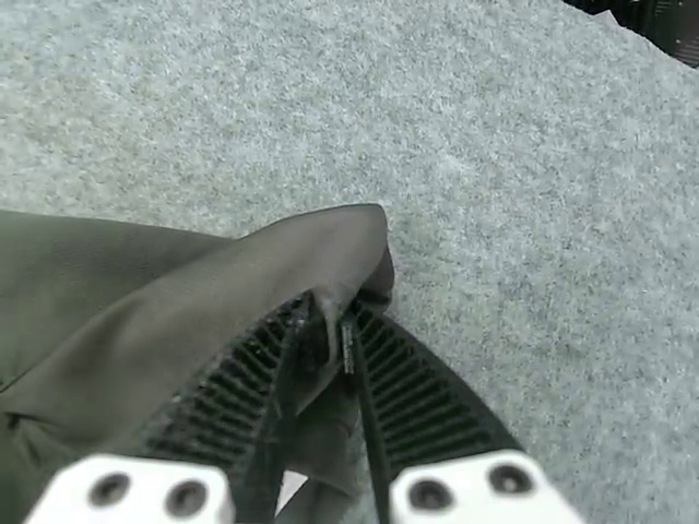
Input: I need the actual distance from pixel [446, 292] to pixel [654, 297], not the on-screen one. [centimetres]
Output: About 9.5 centimetres
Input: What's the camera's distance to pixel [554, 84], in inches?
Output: About 9.0 inches
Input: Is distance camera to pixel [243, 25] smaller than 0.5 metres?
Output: Yes
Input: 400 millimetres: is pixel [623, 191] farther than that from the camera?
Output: No
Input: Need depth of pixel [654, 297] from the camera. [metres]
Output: About 0.212 metres
